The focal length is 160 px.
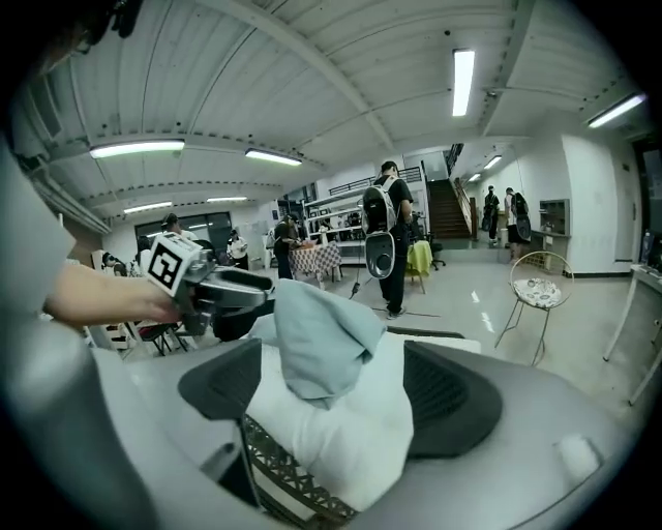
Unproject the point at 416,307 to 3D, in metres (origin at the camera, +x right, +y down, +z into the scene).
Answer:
(1.055, 0.523, 1.728)

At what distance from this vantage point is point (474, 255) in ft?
8.904

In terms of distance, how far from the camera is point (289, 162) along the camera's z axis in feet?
8.956

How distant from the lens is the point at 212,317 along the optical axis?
0.212 metres

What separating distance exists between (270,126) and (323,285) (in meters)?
2.856

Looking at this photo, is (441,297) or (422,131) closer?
(441,297)

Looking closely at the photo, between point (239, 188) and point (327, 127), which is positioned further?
point (239, 188)

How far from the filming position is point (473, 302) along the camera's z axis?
4.930 ft

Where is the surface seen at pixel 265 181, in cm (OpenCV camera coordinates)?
(-193.4, -250.6, 417.4)

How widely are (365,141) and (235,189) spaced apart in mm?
3688

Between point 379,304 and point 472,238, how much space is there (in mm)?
4536

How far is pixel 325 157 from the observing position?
3.487 metres

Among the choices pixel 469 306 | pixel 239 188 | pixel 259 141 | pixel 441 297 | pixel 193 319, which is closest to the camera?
pixel 193 319

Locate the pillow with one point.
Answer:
[331,436]

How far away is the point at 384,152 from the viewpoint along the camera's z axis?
309.8cm

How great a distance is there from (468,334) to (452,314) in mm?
372

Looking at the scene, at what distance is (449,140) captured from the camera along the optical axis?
2.292 m

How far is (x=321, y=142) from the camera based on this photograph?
2738 millimetres
